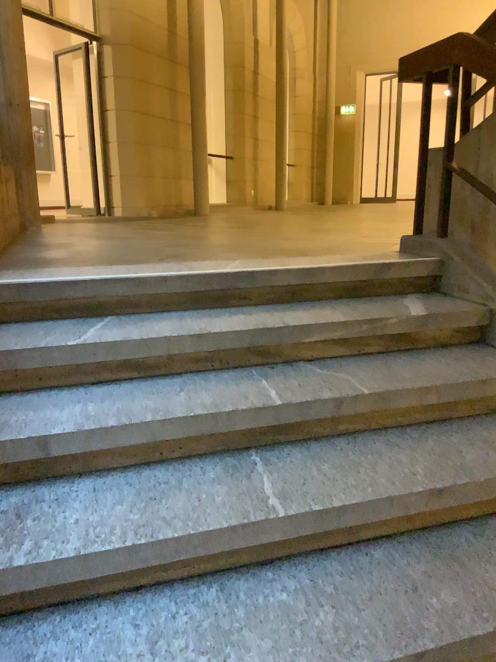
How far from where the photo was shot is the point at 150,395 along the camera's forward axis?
66.9 inches

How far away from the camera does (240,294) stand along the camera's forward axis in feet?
7.32

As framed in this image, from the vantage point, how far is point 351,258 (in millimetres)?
2502

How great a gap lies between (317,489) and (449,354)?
0.92m

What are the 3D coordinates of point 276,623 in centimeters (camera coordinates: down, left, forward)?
(65, -6, 120)

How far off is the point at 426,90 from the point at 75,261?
5.78ft

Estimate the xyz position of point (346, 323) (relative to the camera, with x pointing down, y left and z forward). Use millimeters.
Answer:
(-2, -368, 2039)

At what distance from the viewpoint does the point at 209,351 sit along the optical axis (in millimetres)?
1901

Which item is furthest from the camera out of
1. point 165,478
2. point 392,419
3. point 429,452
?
point 392,419

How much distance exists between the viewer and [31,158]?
4.33 meters

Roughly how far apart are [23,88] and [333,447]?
12.9ft

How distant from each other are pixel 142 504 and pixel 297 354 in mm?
833

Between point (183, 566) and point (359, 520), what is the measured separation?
0.46m

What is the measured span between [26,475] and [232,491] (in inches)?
22.2

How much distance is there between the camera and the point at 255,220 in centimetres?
491

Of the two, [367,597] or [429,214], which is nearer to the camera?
[367,597]

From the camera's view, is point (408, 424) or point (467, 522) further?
point (408, 424)

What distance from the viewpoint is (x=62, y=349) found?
173 cm

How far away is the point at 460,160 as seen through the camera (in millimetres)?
2586

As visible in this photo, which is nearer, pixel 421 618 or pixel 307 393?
pixel 421 618

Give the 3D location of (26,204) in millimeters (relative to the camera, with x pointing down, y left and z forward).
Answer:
(-929, 1722, 4281)

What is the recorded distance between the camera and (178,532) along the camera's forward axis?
1279 mm

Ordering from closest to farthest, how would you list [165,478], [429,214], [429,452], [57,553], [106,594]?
[57,553], [106,594], [165,478], [429,452], [429,214]
